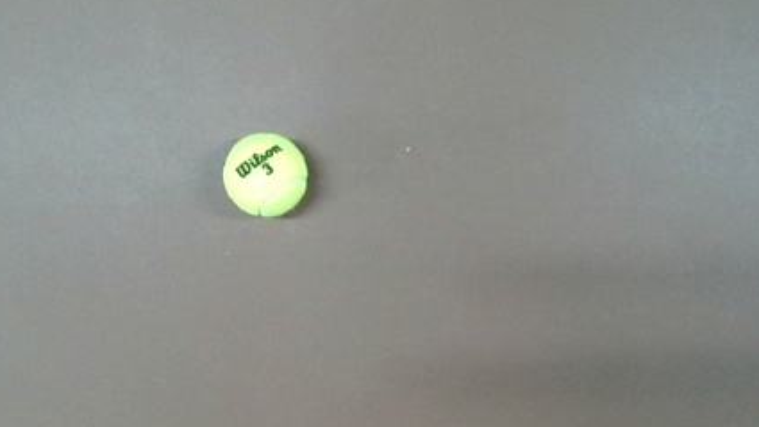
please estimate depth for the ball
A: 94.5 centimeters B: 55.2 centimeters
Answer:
B
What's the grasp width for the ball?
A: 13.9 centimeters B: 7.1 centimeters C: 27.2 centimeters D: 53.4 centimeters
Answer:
B
